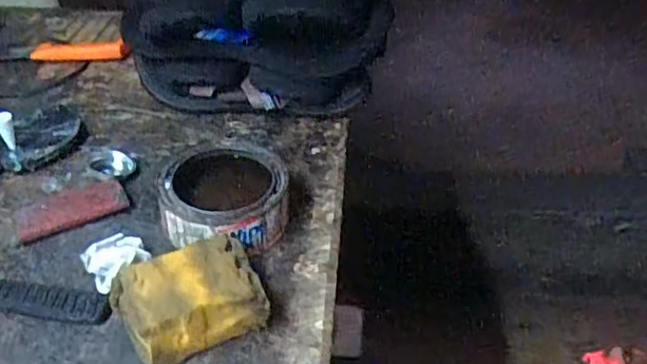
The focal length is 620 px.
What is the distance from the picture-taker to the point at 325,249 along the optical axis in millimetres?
498

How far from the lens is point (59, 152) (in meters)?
0.58

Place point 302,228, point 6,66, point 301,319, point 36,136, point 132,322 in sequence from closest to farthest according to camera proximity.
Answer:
point 132,322 < point 301,319 < point 302,228 < point 36,136 < point 6,66

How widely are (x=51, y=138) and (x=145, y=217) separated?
14.7 cm

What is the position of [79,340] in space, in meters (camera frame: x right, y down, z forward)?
(-0.167, 0.109, 0.419)

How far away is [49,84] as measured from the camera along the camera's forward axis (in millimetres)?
702

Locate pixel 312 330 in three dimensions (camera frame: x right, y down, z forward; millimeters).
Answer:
(-8, 103, 439)

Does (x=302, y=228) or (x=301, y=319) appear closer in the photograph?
(x=301, y=319)

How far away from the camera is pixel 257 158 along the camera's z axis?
0.53m

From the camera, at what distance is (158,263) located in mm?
422

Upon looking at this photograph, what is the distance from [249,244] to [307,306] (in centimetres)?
6.6

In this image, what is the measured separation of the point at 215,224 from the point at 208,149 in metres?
0.10

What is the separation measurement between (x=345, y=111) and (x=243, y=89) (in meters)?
0.11

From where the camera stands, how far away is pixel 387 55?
632 mm

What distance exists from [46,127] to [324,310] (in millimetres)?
343

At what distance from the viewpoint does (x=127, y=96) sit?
0.67 meters

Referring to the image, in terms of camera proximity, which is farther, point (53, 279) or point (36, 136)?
point (36, 136)

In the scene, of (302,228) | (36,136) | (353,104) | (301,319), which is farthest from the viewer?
(353,104)

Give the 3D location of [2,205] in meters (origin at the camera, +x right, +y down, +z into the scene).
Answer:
(-0.285, 0.021, 0.527)

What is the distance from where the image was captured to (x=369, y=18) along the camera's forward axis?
23.32 inches

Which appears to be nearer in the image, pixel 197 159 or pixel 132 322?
pixel 132 322

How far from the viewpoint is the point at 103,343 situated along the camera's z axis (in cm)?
41.9

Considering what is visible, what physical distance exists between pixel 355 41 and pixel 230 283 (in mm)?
292
